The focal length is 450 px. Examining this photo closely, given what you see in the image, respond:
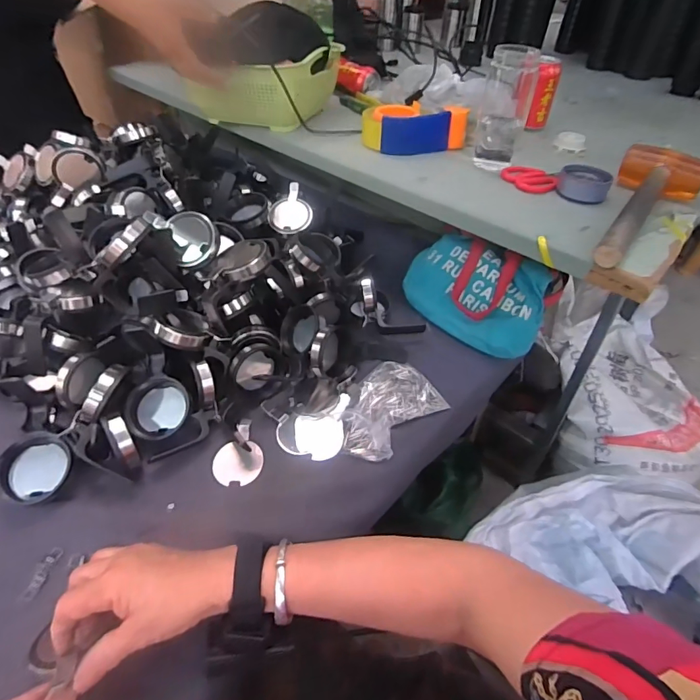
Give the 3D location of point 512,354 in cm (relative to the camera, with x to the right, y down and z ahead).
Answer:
(22.7, 0.4, 62.3)

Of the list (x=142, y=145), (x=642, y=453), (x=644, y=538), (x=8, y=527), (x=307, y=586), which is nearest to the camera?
(x=307, y=586)

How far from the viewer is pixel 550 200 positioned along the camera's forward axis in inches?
23.62

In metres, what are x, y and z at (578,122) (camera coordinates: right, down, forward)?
(0.448, -0.446, 0.843)

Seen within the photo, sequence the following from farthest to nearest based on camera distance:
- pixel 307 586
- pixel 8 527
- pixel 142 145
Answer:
pixel 142 145, pixel 8 527, pixel 307 586

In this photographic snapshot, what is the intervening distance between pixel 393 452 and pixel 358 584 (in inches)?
7.09

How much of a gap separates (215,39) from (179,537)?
633mm

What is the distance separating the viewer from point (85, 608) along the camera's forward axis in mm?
359

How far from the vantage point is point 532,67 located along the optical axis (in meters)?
0.590

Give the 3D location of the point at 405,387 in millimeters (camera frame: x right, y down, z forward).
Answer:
(72, 47, 588)

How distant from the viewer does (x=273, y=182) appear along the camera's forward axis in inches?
29.66

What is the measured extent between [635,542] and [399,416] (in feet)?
1.098

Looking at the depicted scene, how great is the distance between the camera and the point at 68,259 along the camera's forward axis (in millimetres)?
543

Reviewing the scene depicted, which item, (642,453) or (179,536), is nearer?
(179,536)

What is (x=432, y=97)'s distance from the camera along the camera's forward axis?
0.747 metres

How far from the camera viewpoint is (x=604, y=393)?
87.7 cm

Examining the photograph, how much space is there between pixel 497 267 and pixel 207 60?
0.510 metres

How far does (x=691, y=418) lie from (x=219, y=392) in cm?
99.1

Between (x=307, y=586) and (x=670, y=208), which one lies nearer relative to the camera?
(x=307, y=586)

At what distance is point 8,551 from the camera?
1.515 ft

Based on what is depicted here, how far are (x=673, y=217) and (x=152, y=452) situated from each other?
701mm

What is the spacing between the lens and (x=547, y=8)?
1152 mm
